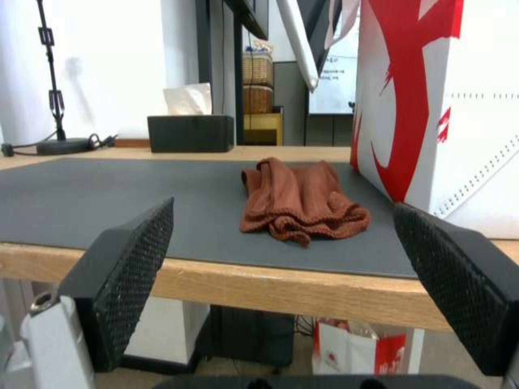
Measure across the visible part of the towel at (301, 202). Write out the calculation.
Real span ≈ 12.9 cm
Endpoints: (247, 199), (362, 207)
Span in the image = sqrt((362 - 247)^2 + (207 - 199)^2) = 115 px
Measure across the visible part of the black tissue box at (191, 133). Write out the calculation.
Real span ≈ 24.6 cm
Endpoints: (148, 133), (233, 133)
Span in the image = 233 - 148 = 85 px
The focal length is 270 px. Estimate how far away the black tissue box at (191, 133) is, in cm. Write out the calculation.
Distance from the camera = focal length * real span / span in the image = 270 * 24.6 / 85 = 78.1 cm
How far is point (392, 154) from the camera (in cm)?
31.2
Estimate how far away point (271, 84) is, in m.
2.470
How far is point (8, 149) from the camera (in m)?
0.764
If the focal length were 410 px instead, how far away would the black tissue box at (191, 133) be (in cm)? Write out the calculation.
Distance from the camera = focal length * real span / span in the image = 410 * 24.6 / 85 = 118.7 cm
